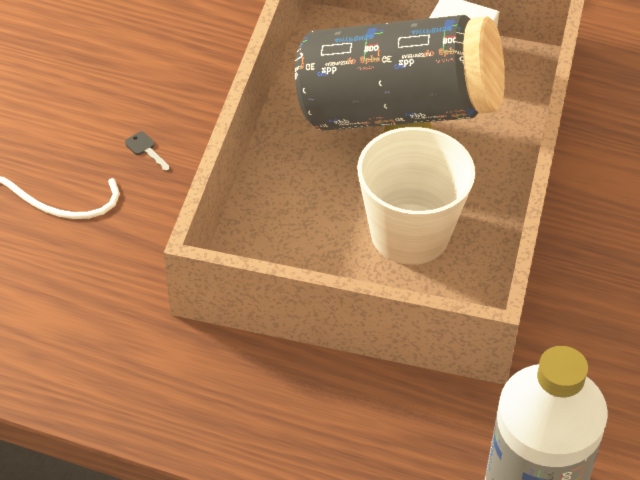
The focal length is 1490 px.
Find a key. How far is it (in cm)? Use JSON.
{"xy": [145, 147], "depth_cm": 124.7}
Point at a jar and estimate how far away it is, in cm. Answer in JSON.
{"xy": [400, 72], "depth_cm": 114.9}
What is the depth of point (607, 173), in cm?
123.9
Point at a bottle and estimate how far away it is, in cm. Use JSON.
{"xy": [548, 421], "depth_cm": 93.5}
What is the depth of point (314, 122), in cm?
119.6
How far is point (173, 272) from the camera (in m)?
1.098
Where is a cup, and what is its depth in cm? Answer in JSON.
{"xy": [414, 184], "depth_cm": 119.3}
